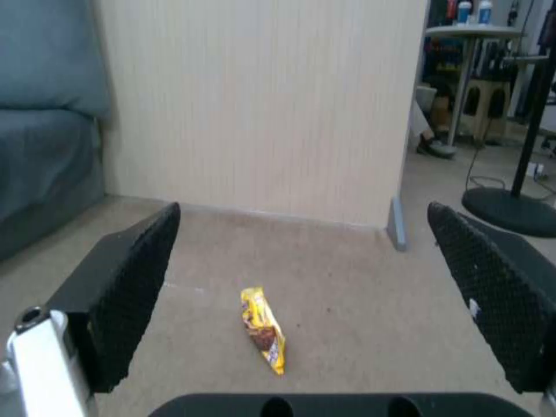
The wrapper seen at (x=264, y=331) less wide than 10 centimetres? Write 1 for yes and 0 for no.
1

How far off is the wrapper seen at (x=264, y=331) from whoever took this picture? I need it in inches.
25.3 inches.

